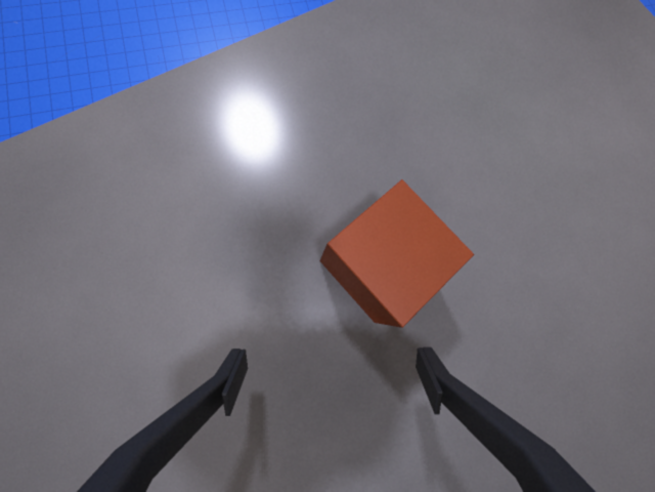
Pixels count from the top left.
Operator: Range to the cube at (395, 256)?
A) 13 centimetres
B) 7 centimetres
Robot: A) 13 centimetres
Operator: I want to know how far pixel (383, 267) is from pixel (626, 327).
A) 79 centimetres
B) 37 centimetres
C) 18 centimetres
Robot: C) 18 centimetres
Operator: Estimate the distance from the camera to pixel (383, 267).
A) 7 centimetres
B) 13 centimetres
C) 21 centimetres
Robot: B) 13 centimetres
Operator: I want to know how far pixel (631, 157) is from the camera.
A) 21 centimetres
B) 14 centimetres
Robot: A) 21 centimetres
